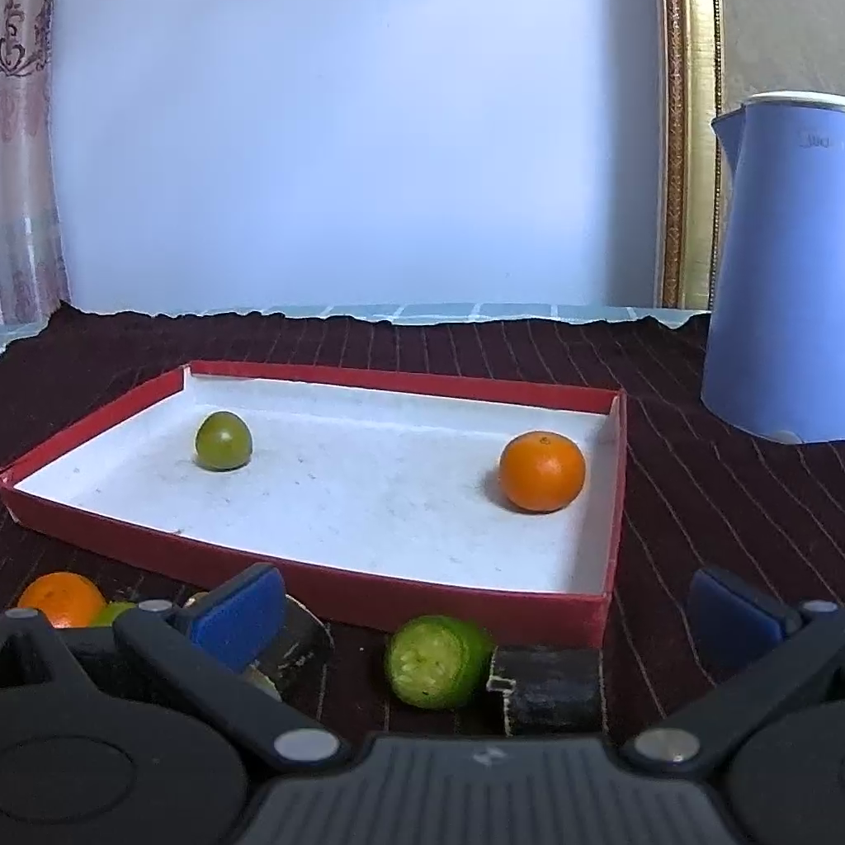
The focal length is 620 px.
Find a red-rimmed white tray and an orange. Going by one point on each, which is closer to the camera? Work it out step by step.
Red-rimmed white tray: pixel (368, 488), depth ~ 32.2 cm
Orange: pixel (542, 466), depth ~ 29.0 cm
Depths: 29.0 < 32.2
Answer: orange
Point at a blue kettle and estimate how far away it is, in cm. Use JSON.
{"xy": [818, 336], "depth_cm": 34.8}
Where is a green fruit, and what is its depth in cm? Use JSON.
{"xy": [221, 436], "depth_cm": 33.3}
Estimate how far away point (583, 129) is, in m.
0.822
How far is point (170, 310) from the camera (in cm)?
107.5
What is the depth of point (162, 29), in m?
0.855
